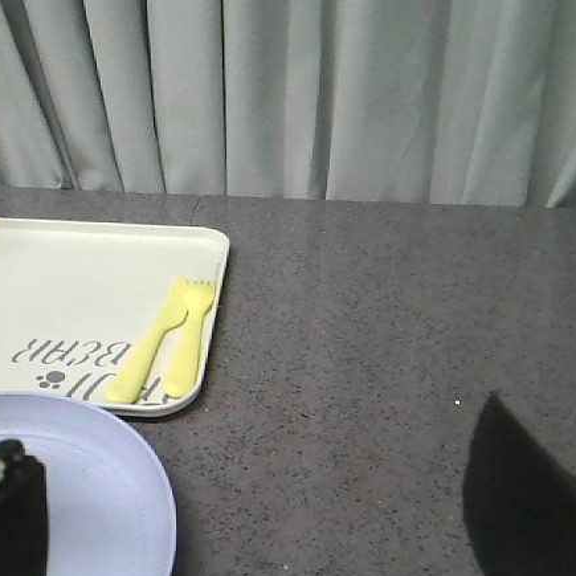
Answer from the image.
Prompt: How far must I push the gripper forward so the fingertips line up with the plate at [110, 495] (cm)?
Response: roughly 21.0 cm

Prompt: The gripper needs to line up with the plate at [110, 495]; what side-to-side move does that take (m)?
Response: left 0.076 m

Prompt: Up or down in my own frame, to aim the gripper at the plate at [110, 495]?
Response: down

